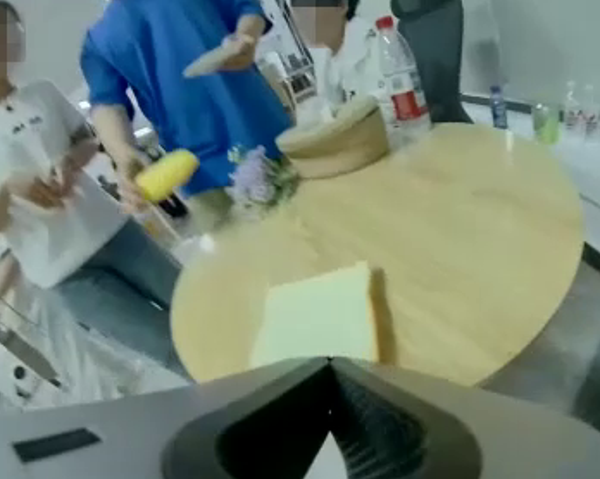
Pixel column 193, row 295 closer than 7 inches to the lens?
No.

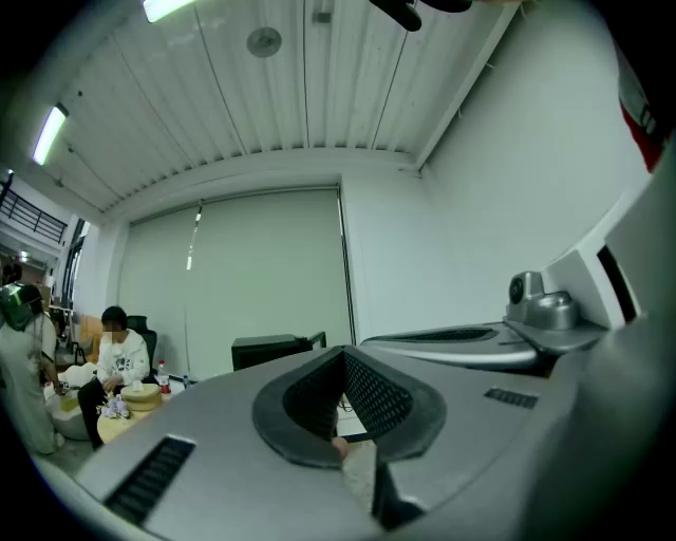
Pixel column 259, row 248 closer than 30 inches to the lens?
No.

